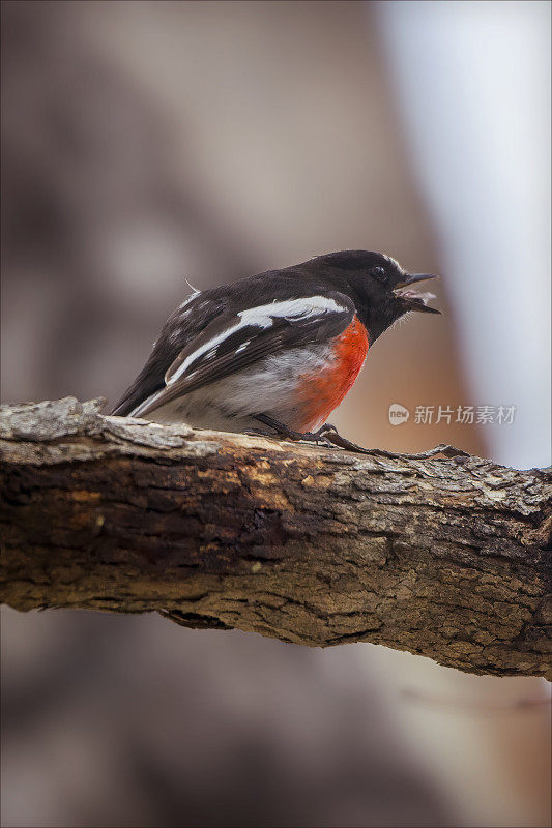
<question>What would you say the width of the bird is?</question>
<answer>Roughly 5.8 centimeters</answer>
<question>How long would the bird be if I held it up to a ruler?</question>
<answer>Roughly 11.5 centimeters</answer>
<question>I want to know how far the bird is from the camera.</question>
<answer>Roughly 32.2 centimeters</answer>
